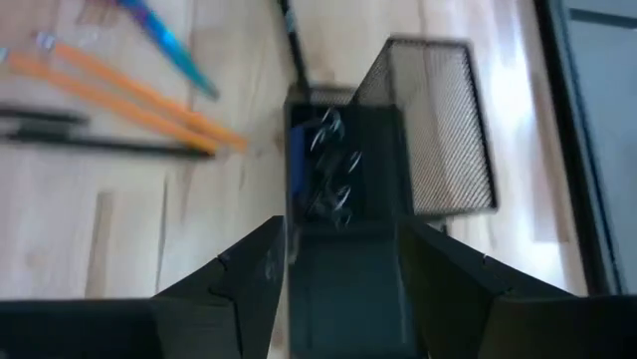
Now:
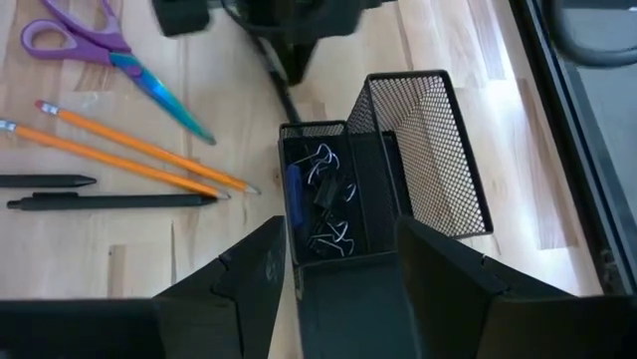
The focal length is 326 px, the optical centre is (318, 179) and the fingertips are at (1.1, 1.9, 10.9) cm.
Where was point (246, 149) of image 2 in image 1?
[251, 107]
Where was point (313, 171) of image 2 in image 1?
[316, 137]
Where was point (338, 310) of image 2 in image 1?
[331, 279]
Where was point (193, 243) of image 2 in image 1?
[187, 198]
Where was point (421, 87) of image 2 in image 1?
[442, 58]
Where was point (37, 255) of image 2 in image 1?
[19, 193]
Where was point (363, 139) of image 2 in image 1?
[373, 109]
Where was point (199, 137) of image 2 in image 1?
[202, 89]
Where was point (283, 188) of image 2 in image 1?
[284, 153]
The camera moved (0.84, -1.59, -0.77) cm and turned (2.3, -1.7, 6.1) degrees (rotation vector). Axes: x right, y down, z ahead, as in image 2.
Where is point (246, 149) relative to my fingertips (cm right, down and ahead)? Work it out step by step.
Same point in image 1: (251, 107)
Lens distortion: small
With the camera's turn undone = (251, 107) rotated by (-2.3, 1.7, -6.1) degrees = (255, 128)
Disparity in y = 128 - 149 = -21 px
Pixels from centre = 128 - 179 = -51 px
Depth = (focal length * move down - pixels from centre * move ahead) / disparity = (326 * (-1.59) - (-51) * (-0.77)) / (-21) = (-518.34 - 39.27) / (-21) = -557.61 / (-21) = 26.6 cm
Right of the camera = (x - centre x) * depth / focal length = (246 - 318) * 26.6 / 326 = -5.9 cm
Down from the camera = (y - centre y) * depth / focal length = (149 - 179) * 26.6 / 326 = -2.4 cm
Offset = (right, down, depth) - fingertips = (-5.9, -2.4, 26.6) - (1.1, 1.9, 10.9) = (-7.0, -4.3, 15.7) cm
Between the fingers? no
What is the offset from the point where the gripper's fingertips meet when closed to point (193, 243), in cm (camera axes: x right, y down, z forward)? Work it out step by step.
Same point in image 1: (187, 198)
Lens distortion: small
With the camera's turn undone = (187, 198) rotated by (-2.3, 1.7, -6.1) degrees = (201, 224)
Disparity in y = 224 - 243 = -19 px
Pixels from centre = 224 - 179 = 45 px
Depth = (focal length * move down - pixels from centre * move ahead) / disparity = (326 * (-1.59) - 45 * (-0.77)) / (-19) = (-518.34 - (-34.65)) / (-19) = -483.69 / (-19) = 25.5 cm
Right of the camera = (x - centre x) * depth / focal length = (193 - 318) * 25.5 / 326 = -9.8 cm
Down from the camera = (y - centre y) * depth / focal length = (243 - 179) * 25.5 / 326 = 5.0 cm
Offset = (right, down, depth) - fingertips = (-9.8, 5.0, 25.5) - (1.1, 1.9, 10.9) = (-10.9, 3.1, 14.6) cm
Between the fingers? no
